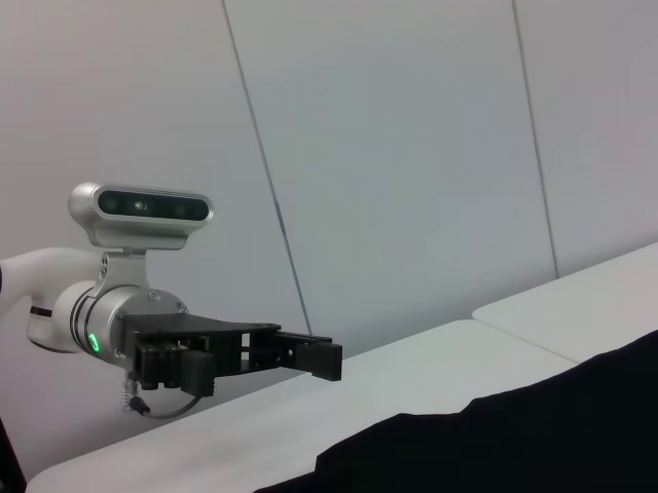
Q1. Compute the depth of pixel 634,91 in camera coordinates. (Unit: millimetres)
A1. ~966 millimetres

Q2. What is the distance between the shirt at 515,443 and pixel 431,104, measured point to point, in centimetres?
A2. ~51.1 centimetres

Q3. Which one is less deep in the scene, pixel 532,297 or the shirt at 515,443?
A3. the shirt at 515,443

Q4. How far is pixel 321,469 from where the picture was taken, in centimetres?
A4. ~58.6 centimetres

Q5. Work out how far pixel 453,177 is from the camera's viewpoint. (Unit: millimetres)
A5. ~926 millimetres

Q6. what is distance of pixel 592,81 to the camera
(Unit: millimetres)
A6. ~945 millimetres

